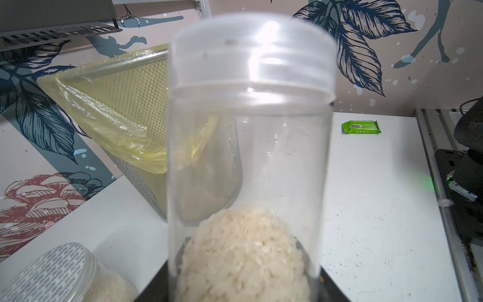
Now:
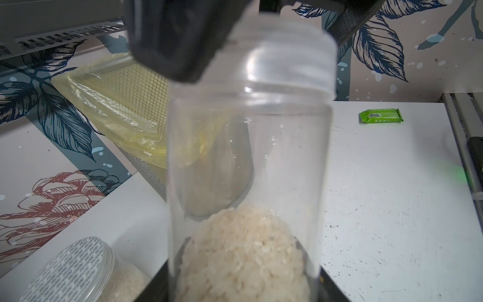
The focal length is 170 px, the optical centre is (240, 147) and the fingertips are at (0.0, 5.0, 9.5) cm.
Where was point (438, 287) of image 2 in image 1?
[408, 287]
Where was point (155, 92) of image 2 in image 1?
[146, 97]
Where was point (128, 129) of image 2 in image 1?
[117, 132]
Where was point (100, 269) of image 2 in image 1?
[81, 276]
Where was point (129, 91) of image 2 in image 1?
[120, 95]
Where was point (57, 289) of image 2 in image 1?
[33, 298]
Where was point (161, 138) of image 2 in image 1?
[150, 142]
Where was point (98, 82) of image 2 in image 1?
[89, 85]
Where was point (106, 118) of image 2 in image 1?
[94, 121]
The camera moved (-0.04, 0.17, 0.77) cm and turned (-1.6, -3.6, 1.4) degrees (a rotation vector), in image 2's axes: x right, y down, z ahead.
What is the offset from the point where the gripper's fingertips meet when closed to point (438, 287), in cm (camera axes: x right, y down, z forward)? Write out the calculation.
Same point in image 1: (408, 287)
Lens distortion: small
Without the rotation = (408, 287) rotated by (1.6, 3.6, -1.4) degrees = (430, 284)
Shift in x = 430 - 438 = -8 px, too small to triangulate
Estimated depth ≈ 19.3 cm
Right of the camera ≈ 22.6 cm
Down from the camera ≈ 14.9 cm
From the fingertips = (right, down, depth) - fingertips = (22.6, 14.9, 19.3) - (0.0, 5.0, 9.5) = (22.6, 9.9, 9.8) cm
Between the fingers? no
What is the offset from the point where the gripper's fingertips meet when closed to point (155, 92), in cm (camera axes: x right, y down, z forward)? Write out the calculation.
Same point in image 1: (146, 97)
Lens distortion: small
Without the rotation = (146, 97) rotated by (1.6, 3.6, -1.4) degrees = (158, 96)
Shift in y = 96 - 92 = 4 px, too small to triangulate
Estimated depth ≈ 18.5 cm
Right of the camera ≈ -9.2 cm
Down from the camera ≈ -5.6 cm
From the fingertips = (right, down, depth) - fingertips = (-9.2, -5.6, 18.5) - (0.0, 5.0, 9.5) = (-9.2, -10.6, 9.0) cm
Between the fingers? no
